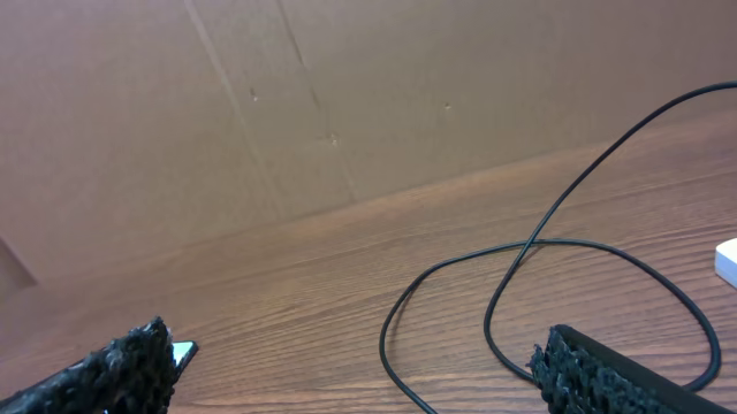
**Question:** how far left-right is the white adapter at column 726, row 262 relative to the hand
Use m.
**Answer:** Right: 0.271 meters.

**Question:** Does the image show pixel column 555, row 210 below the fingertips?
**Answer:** No.

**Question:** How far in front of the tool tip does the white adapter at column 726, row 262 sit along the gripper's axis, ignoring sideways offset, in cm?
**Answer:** Approx. 16.6 centimeters.

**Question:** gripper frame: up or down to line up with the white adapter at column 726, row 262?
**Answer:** Down.

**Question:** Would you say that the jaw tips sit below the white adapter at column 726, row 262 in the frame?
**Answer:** Yes.

